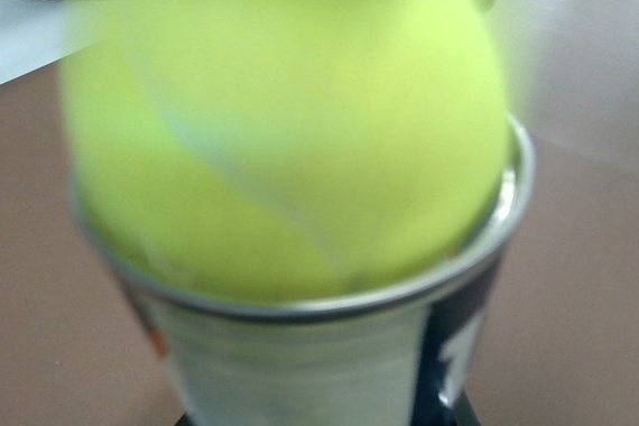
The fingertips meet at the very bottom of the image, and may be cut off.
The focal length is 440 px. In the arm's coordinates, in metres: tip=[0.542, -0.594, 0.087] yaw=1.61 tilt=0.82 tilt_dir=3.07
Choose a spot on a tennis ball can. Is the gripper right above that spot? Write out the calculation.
Tennis ball can: pixel (326, 391)
Where the gripper would land: (334, 414)
Offset right in the picture ≈ -0.004 m
Offset up in the picture ≈ -0.022 m, ignoring height (the point only appears above the landing spot because of the viewpoint)
Picture right, in the arm's axes = (cos(yaw), sin(yaw)) = (cos(1.61), sin(1.61)) = (-0.039, 0.999)
Picture up, in the arm's axes = (-sin(yaw), cos(yaw)) = (-0.999, -0.039)
Move = offset right × picture right + offset up × picture up = -0.004 × (-0.039, 0.999) + (-0.022) × (-0.999, -0.039) = (0.022, -0.003) m
New position = tip + move = (0.542, -0.594) + (0.022, -0.003) = (0.564, -0.597) m
Length of the move = √(0.022² + (-0.003)²) = 0.022 m
Lined up (within 0.02 m)? 0.022 ≥ 0.02, so no
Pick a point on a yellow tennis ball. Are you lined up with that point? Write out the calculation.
Yellow tennis ball: pixel (292, 133)
Where the gripper would land: (334, 414)
Offset right in the picture ≈ -0.018 m
Offset up in the picture ≈ 0.054 m
Picture right, in the arm's axes = (cos(yaw), sin(yaw)) = (cos(1.61), sin(1.61)) = (-0.039, 0.999)
Picture up, in the arm's axes = (-sin(yaw), cos(yaw)) = (-0.999, -0.039)
Move = offset right × picture right + offset up × picture up = -0.018 × (-0.039, 0.999) + 0.054 × (-0.999, -0.039) = (-0.053, -0.020) m
New position = tip + move = (0.542, -0.594) + (-0.053, -0.020) = (0.489, -0.614) m
Length of the move = √((-0.053)² + (-0.020)²) = 0.057 m
Lined up (within 0.02 m)? 0.057 ≥ 0.02, so no
